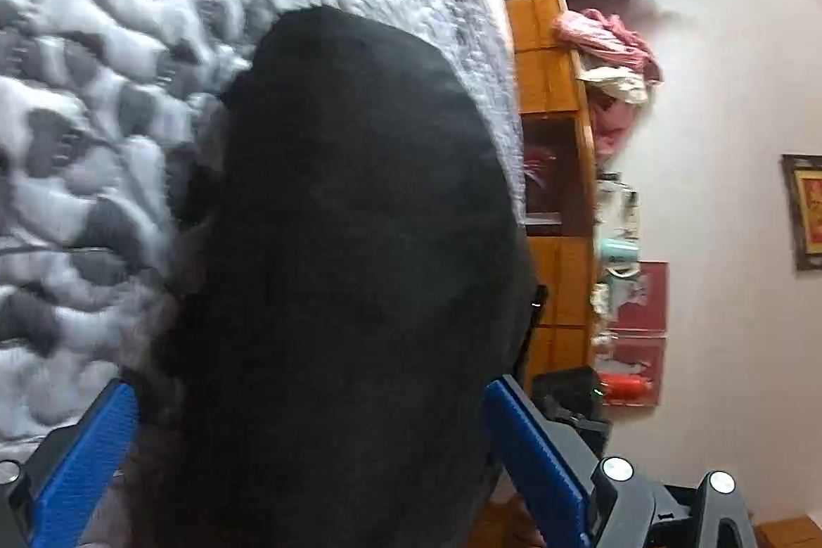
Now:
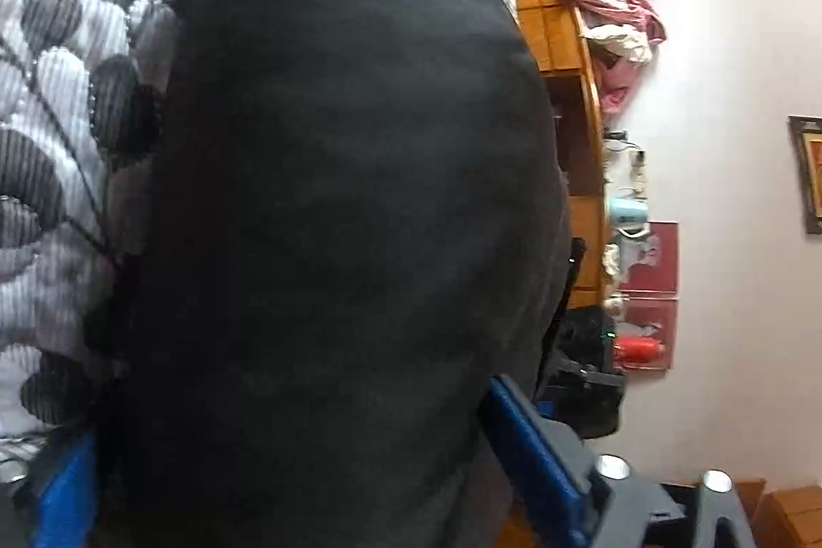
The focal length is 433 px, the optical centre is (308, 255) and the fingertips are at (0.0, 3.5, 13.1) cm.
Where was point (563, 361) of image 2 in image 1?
[558, 409]
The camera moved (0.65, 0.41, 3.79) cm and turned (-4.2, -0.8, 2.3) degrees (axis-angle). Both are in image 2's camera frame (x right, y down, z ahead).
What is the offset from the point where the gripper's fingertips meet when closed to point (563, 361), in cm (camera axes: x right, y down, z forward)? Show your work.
Same point in image 1: (558, 409)
Lens distortion: too large to triangulate
Estimated depth ~ 26.4 cm
Right of the camera ~ 18.3 cm
Down from the camera ~ 7.6 cm
Offset = (right, down, depth) - fingertips = (18.3, 7.6, 26.4) - (0.0, 3.5, 13.1) = (18.3, 4.1, 13.3) cm
If I closed now, would that point be between the fingertips? no
